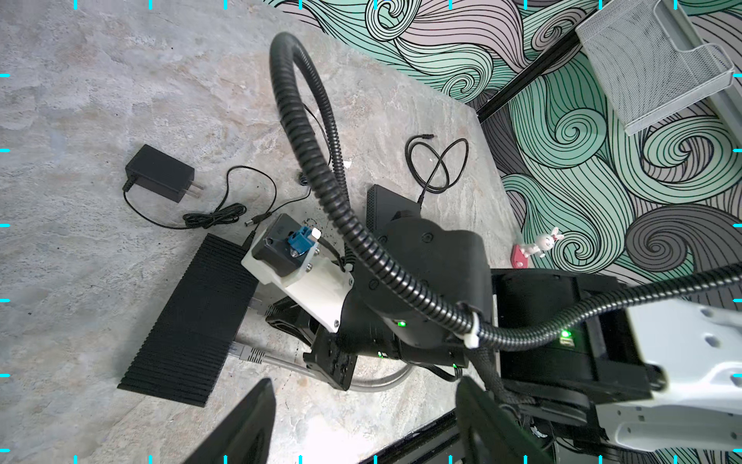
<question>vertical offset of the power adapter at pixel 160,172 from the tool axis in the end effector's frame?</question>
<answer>Up: 2.4 cm.</answer>
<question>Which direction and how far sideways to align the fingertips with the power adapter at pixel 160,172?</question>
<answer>Left: 20.9 cm.</answer>
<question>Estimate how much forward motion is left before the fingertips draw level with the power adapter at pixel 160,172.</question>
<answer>21.2 cm.</answer>
